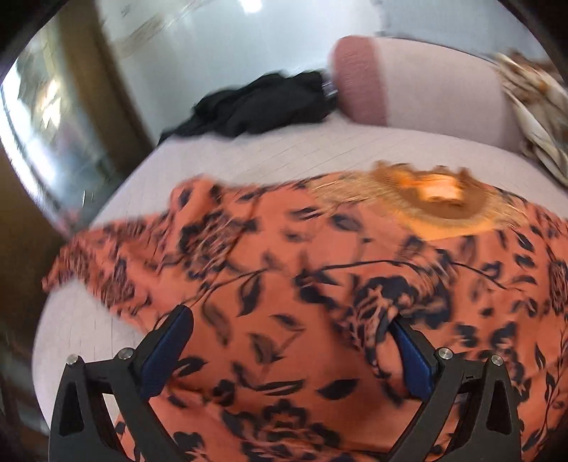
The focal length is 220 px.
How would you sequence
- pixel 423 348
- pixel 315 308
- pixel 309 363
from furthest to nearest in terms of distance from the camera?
pixel 315 308 → pixel 309 363 → pixel 423 348

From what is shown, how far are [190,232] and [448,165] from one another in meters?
0.314

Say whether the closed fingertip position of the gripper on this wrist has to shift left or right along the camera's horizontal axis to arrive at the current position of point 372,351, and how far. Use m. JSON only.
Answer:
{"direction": "right", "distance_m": 0.041}

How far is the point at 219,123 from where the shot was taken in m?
0.370

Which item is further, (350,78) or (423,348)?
(350,78)

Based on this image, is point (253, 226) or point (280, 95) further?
point (280, 95)

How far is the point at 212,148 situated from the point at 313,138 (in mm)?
180

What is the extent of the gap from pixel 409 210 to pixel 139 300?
243 mm

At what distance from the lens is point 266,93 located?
0.314 metres

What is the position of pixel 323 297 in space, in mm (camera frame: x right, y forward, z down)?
(25, 129, 33)

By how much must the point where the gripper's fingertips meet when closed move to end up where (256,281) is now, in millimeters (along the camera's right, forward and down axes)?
(-18, 16, -9)

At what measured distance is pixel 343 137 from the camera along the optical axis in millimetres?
293

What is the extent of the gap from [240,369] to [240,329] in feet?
0.082

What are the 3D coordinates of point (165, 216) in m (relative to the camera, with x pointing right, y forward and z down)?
(-0.143, 0.239, -0.033)

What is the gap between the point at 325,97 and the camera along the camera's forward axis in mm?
317

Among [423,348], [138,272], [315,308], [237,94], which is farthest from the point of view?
[237,94]

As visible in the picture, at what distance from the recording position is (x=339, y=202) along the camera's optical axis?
0.594 feet

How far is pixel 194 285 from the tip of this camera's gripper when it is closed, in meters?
0.066

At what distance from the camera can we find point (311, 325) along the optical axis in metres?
0.121

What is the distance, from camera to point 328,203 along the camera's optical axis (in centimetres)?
18.2

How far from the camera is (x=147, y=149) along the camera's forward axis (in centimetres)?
74.1

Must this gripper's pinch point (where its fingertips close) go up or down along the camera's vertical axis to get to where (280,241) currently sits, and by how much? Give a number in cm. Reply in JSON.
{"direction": "up", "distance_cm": 3.7}

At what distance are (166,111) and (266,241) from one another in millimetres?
906

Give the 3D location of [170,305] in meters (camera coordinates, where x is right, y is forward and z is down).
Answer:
(-0.081, 0.140, 0.044)

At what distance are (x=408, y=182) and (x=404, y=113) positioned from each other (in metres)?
0.239

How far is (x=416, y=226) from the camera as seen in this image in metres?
0.153

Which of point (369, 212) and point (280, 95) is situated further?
point (280, 95)
